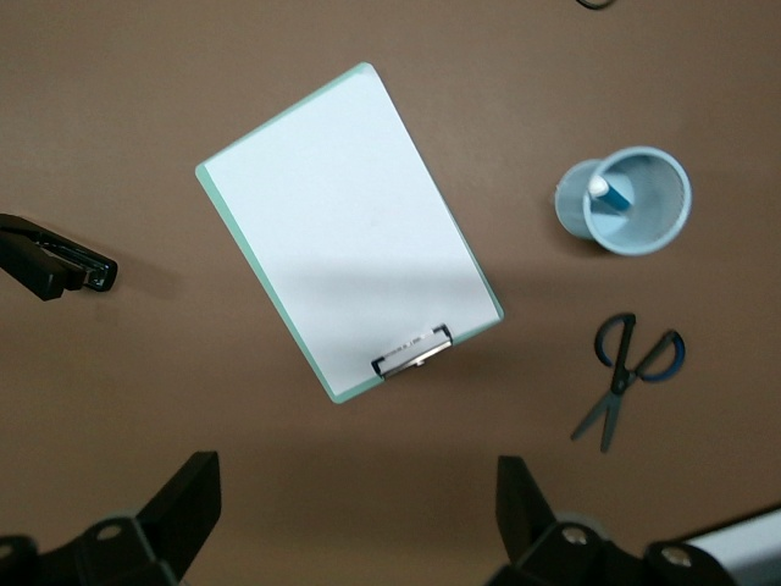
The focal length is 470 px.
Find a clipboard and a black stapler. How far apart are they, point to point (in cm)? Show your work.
Clipboard: pixel (330, 202), depth ≈ 51.2 cm
Black stapler: pixel (42, 259), depth ≈ 46.9 cm
Offset in the image plane ≈ 29.1 cm
Depth offset = 51.2 - 46.9 = 4.3 cm
Total distance = √(offset in the image plane² + depth offset²) = √(29.1² + 4.3²) = 29.4 cm
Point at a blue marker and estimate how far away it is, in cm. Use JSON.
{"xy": [601, 189], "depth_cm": 37.4}
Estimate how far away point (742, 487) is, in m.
0.541
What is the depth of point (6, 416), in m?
0.583
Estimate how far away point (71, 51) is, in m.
0.502
